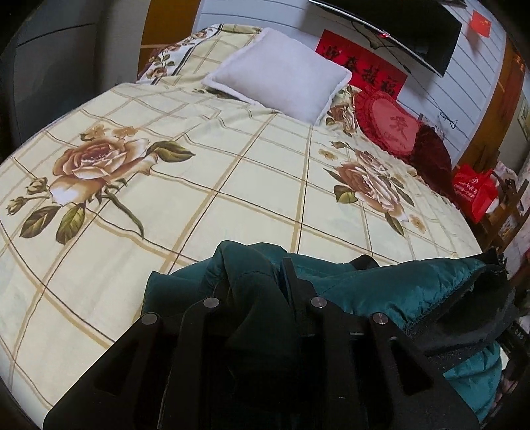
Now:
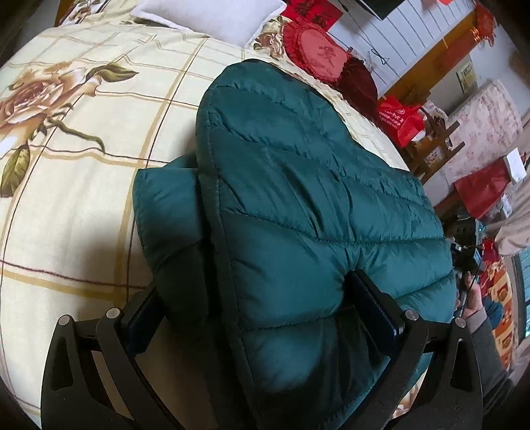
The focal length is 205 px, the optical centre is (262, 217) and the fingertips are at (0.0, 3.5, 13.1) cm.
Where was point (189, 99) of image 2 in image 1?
[237, 191]
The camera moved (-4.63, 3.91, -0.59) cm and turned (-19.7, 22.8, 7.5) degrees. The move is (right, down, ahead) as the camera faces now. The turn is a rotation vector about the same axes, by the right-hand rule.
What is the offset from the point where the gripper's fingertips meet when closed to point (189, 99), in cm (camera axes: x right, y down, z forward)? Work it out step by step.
Match in image 1: (237, 191)
Lens distortion: too large to triangulate
Depth ≈ 20.4 cm
Right of the camera ≈ -8.6 cm
Down from the camera ≈ -14.1 cm
From the fingertips = (right, down, depth) - fingertips = (-8.6, -14.1, 20.4) - (0.0, 3.5, 13.1) = (-8.6, -17.6, 7.3) cm
Is that point where the fingertips would close? no
